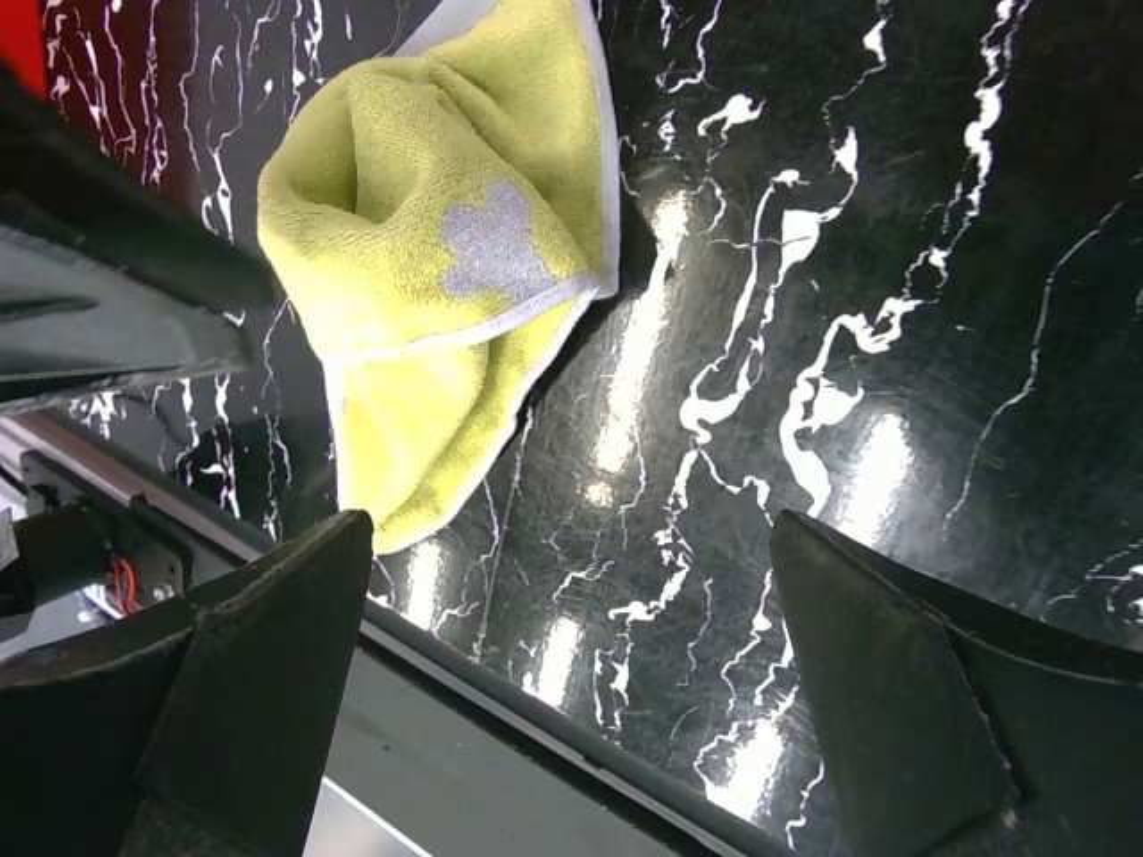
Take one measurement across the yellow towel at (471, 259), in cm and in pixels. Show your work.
Real size ≈ 12.4 cm
Opposite edges: (300, 312), (616, 216)
Size in pixels = √((616 − 300)² + (312 − 216)²) = 330 px
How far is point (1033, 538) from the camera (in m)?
0.235
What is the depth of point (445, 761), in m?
0.409
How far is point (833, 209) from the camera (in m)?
0.238
